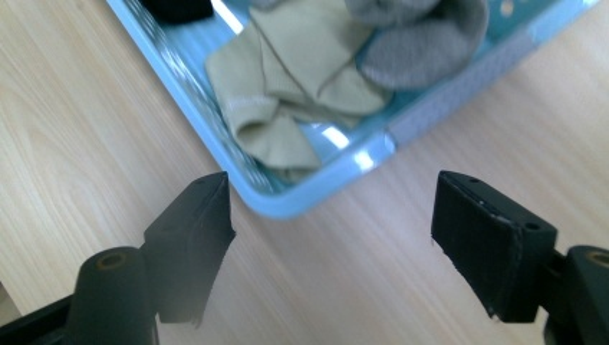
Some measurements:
<question>Check whether the distance from the camera to the beige sock at pixel (302, 79) is below 11 inches.</question>
<answer>Yes</answer>
<question>please estimate depth for the grey sock at pixel (422, 43)
Tell me briefly.</question>
<answer>The grey sock at pixel (422, 43) sits about 6.9 inches away.</answer>
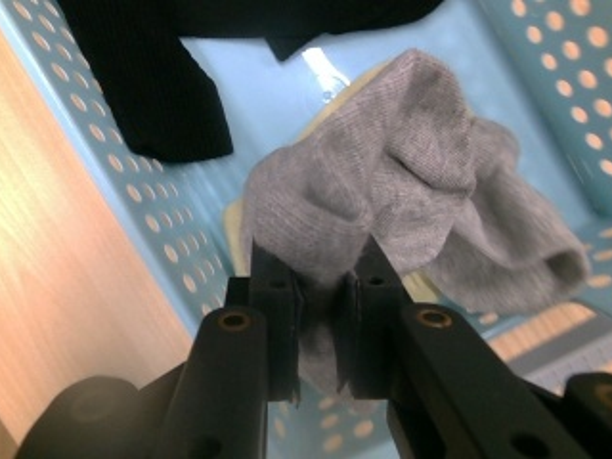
<question>Check whether the distance from the camera to the grey sock at pixel (402, 192) is below 2 inches.</question>
<answer>No</answer>
<question>please estimate depth for point (490, 255)
Tell me briefly.</question>
<answer>Point (490, 255) sits about 6.9 inches away.</answer>
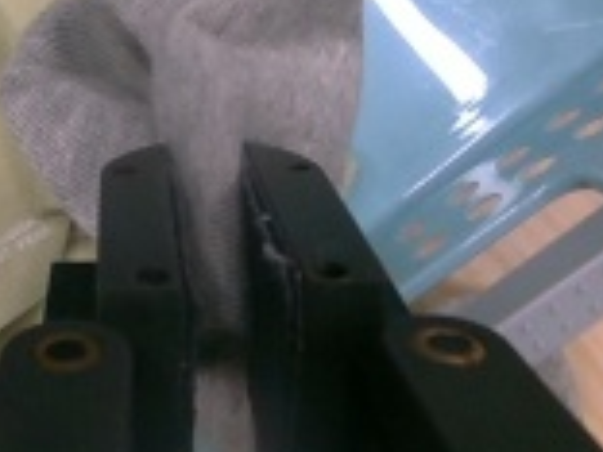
<question>Check whether the distance from the camera to point (523, 233) is below 5 inches.</question>
<answer>No</answer>
<question>please estimate depth for point (597, 233)
Tell me briefly.</question>
<answer>Point (597, 233) sits about 6.6 inches away.</answer>
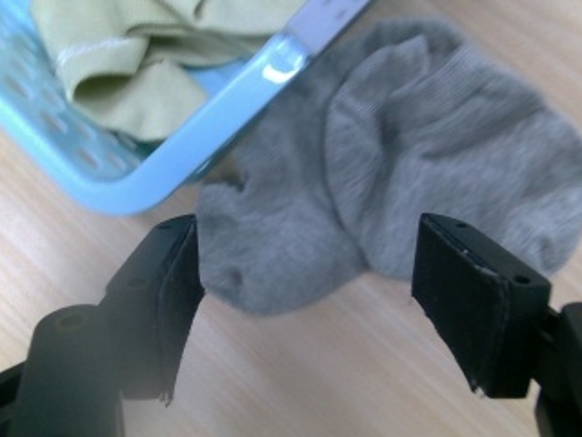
<question>Check whether the distance from the camera to the grey sock at pixel (406, 172) is below 3 inches.</question>
<answer>No</answer>
<question>please estimate depth for point (240, 122)
Tell me briefly.</question>
<answer>Point (240, 122) sits about 3.8 inches away.</answer>
